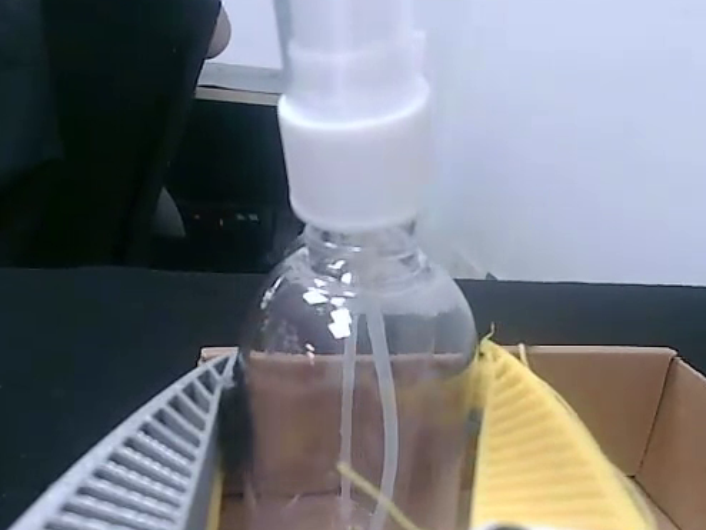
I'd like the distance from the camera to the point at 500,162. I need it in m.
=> 1.48
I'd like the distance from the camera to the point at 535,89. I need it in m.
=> 1.35
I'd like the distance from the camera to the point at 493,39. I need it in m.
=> 1.51
